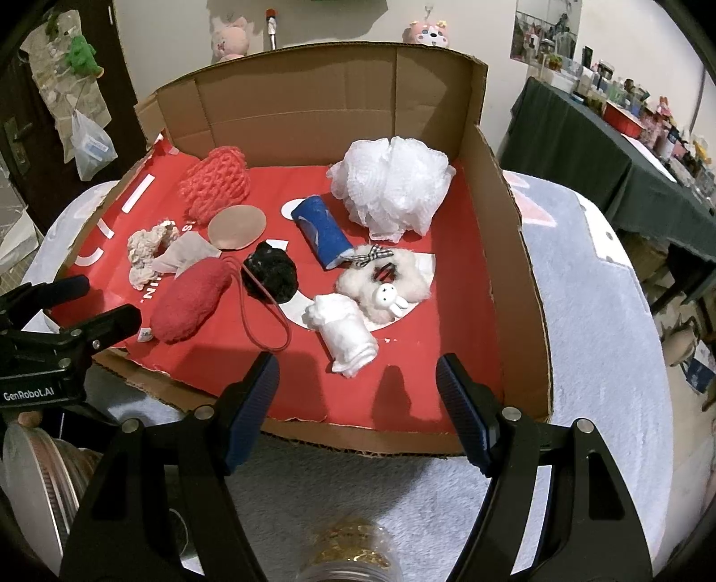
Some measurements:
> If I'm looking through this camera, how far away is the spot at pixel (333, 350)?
That's 15.4cm.
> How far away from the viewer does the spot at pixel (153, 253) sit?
I'd estimate 20.2cm.
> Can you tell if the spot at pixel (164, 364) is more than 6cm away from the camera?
Yep
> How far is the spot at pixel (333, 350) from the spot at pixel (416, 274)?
roughly 7.7cm
